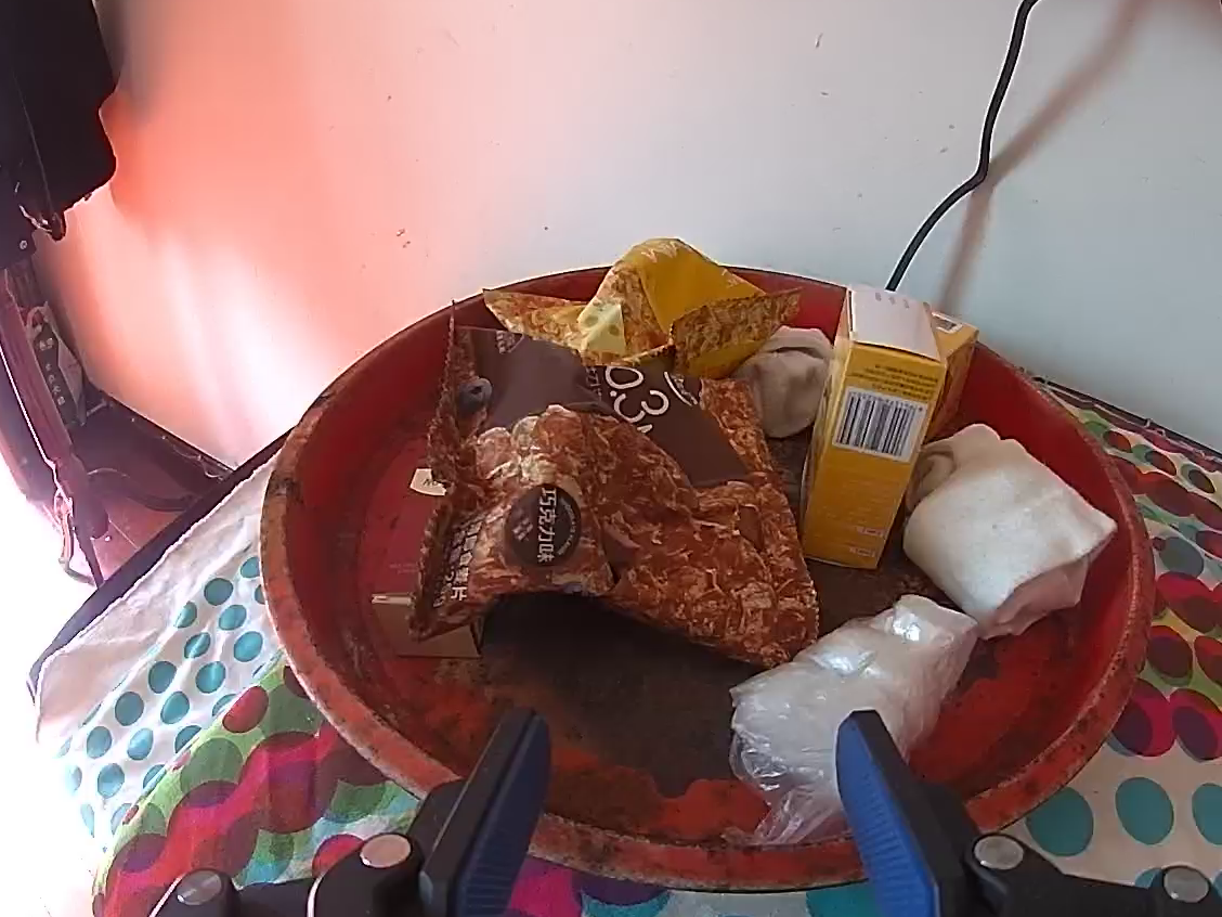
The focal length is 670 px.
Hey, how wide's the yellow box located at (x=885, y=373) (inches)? ~1.3 in
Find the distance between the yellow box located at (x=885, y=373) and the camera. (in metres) ~0.183 m
